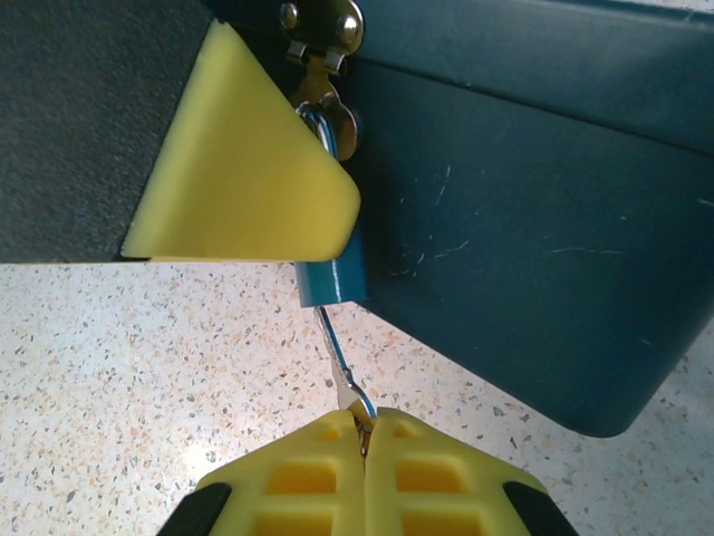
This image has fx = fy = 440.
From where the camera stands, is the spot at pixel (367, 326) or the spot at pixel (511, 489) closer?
The spot at pixel (511, 489).
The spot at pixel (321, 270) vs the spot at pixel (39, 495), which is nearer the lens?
The spot at pixel (321, 270).
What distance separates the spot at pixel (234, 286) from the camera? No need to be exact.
About 23 centimetres.
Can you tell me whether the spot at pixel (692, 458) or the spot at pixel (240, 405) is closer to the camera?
The spot at pixel (692, 458).
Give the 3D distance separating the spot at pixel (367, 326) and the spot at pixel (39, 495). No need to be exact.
About 18 centimetres.
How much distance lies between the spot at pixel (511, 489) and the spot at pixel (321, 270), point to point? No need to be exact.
About 5 centimetres.
